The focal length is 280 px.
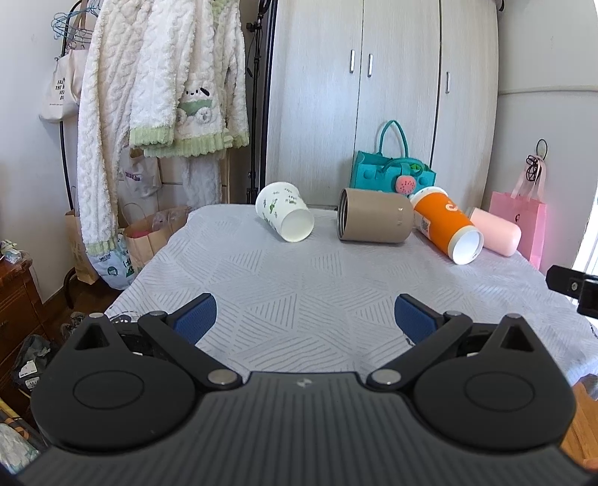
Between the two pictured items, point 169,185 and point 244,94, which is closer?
point 244,94

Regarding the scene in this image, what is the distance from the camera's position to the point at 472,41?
0.872 metres

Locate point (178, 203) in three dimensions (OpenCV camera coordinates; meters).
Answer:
(-0.603, -0.129, 1.250)

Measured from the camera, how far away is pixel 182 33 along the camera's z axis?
1.750 ft

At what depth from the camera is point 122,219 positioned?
4.116ft

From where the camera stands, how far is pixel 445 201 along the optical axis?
0.414 meters

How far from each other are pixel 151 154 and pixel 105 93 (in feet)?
0.960

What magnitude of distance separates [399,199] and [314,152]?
724 mm

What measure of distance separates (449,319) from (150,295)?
0.868 feet

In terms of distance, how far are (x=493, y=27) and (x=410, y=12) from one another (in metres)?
0.475

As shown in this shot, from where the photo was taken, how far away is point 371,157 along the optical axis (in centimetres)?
102.1

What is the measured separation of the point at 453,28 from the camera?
0.853 metres

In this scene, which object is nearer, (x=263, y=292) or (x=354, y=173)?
(x=263, y=292)

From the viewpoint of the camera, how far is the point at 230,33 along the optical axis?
0.770 m

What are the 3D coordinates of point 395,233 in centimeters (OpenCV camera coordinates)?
(13.4, 0.4, 38.8)

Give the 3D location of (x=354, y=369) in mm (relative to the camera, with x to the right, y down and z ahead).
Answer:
(40, 107, 193)

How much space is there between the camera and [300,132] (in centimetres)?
103.3

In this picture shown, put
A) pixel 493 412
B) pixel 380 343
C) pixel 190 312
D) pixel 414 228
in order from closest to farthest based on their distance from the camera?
pixel 493 412 < pixel 190 312 < pixel 380 343 < pixel 414 228

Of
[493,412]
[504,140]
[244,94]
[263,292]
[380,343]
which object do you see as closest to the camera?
[493,412]

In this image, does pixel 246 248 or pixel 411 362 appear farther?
pixel 246 248

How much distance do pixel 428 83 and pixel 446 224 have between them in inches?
35.27

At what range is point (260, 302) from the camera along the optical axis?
0.265 m

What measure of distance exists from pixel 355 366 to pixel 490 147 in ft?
4.365
